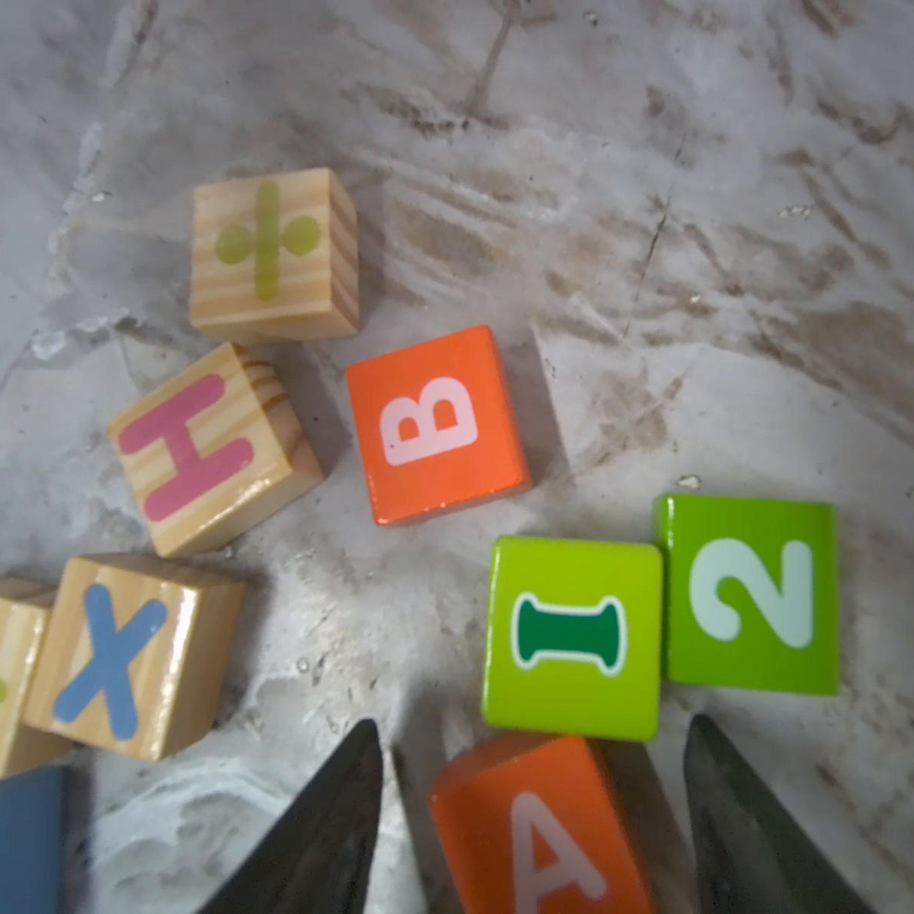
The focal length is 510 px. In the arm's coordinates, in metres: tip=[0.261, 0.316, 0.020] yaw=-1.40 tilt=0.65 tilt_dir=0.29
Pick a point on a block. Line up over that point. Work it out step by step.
Block: pixel (542, 831)
Where the gripper would land: (536, 745)
Offset right in the picture ≈ 0.001 m
Offset up in the picture ≈ -0.009 m
Picture right, in the arm's axes = (cos(yaw), sin(yaw)) = (cos(-1.40), sin(-1.40)) = (0.170, -0.985)
Picture up, in the arm's axes = (-sin(yaw), cos(yaw)) = (0.985, 0.170)
Move = offset right · picture right + offset up · picture up = 0.001 · (0.170, -0.985) + (-0.009) · (0.985, 0.170) = (-0.009, -0.003) m
New position = tip + move = (0.261, 0.316) + (-0.009, -0.003) = (0.252, 0.313) m
Length of the move = √((-0.009)² + (-0.003)²) = 0.009 m
Lined up before the move (within 0.02 m)? 0.009 < 0.02, so yes
